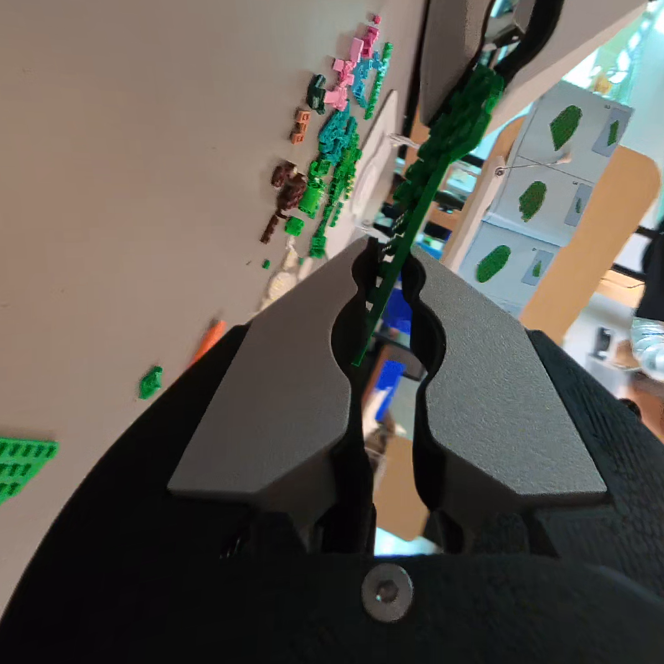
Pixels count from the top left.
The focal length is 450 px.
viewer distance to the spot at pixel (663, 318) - 31 in
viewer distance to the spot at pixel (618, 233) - 22 in
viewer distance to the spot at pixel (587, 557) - 2 in
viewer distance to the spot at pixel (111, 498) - 3 in
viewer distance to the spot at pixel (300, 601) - 2 in
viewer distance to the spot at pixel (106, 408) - 10 in
